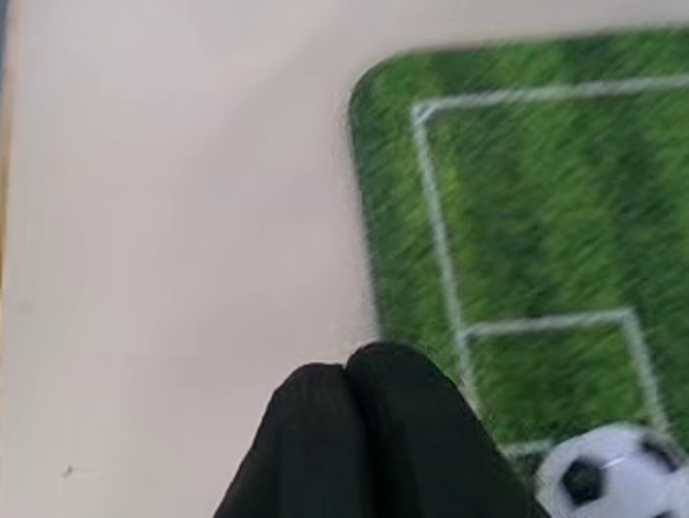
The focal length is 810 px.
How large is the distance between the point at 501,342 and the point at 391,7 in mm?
77

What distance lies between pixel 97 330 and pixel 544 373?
0.08 metres

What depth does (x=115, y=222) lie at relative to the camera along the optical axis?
0.15 metres

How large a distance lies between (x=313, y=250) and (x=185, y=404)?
0.04 metres

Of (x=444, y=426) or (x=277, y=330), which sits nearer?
(x=444, y=426)

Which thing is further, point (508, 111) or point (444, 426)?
point (508, 111)

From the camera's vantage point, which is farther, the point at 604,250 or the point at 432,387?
the point at 604,250

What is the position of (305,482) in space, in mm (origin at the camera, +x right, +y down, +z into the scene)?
(-3, 18, 65)

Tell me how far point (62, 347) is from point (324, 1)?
0.291ft

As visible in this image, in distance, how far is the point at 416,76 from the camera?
0.16 meters

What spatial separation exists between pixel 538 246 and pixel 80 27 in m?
0.11

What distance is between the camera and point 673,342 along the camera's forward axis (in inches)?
5.25

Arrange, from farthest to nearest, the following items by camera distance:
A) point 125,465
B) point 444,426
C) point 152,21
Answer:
point 152,21, point 125,465, point 444,426

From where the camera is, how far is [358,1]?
0.17 meters

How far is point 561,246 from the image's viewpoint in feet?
0.47

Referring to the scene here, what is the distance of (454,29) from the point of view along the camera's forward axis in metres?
0.17

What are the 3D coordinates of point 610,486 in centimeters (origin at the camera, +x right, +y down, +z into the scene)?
(3.7, 3.2, 11.2)

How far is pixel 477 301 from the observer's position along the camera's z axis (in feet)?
0.45

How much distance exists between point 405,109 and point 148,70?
55 mm

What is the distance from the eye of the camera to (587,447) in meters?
0.12

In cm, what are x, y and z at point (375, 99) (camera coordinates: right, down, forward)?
(0.6, -3.0, 15.8)

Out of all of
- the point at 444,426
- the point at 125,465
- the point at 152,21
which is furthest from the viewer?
the point at 152,21

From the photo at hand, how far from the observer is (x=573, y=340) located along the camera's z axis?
5.25 inches
